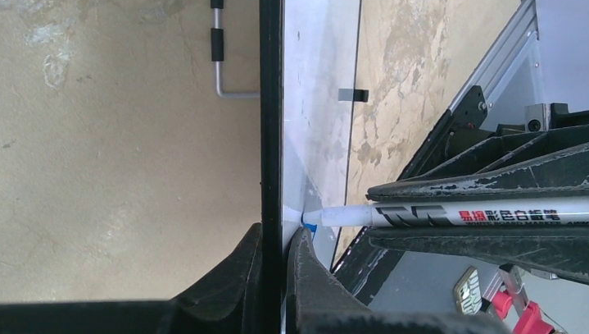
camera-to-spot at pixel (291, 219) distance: 13 cm.
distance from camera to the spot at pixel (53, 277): 27 cm.
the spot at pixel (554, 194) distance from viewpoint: 11 cm.
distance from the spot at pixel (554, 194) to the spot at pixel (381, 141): 35 cm.
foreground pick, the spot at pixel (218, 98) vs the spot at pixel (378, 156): The spot at pixel (218, 98).
